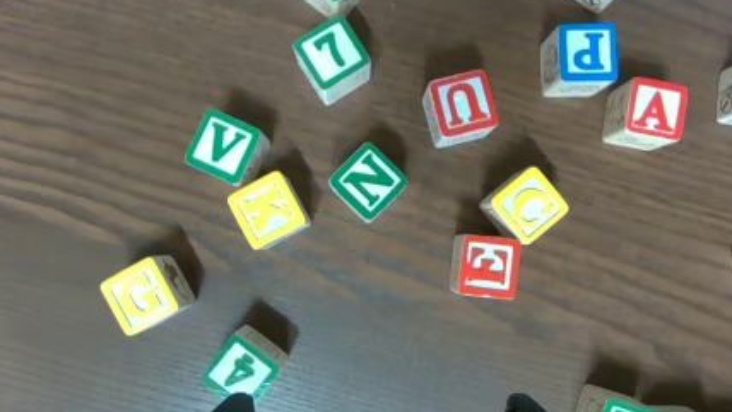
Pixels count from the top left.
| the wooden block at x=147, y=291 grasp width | 3.6 centimeters |
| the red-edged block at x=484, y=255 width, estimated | 3.2 centimeters |
